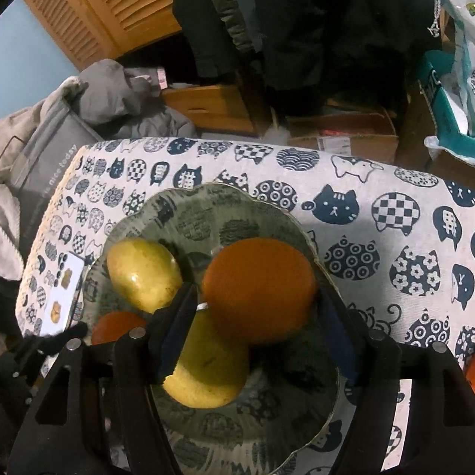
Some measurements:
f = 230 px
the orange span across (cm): 5
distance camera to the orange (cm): 10
